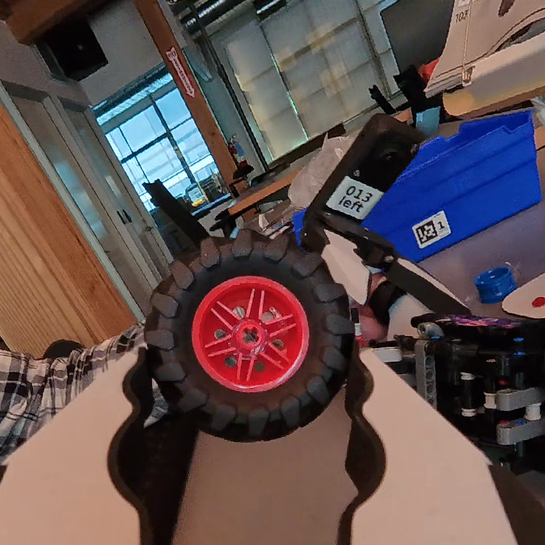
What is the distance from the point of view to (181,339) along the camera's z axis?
13.0cm

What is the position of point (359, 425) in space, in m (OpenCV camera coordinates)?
(0.017, 0.031, 0.100)

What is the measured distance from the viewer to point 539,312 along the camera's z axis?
16.09 inches

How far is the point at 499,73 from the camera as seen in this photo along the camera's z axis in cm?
39.3

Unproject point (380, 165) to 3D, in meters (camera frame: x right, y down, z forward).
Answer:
(0.083, -0.075, 0.441)

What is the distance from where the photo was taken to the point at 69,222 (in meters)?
0.978

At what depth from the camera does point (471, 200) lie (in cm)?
66.4

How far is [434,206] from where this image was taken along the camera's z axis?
0.661 metres

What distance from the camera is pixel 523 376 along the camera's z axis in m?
0.218

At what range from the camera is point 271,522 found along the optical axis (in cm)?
31.1

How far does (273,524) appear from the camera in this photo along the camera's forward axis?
1.003 feet
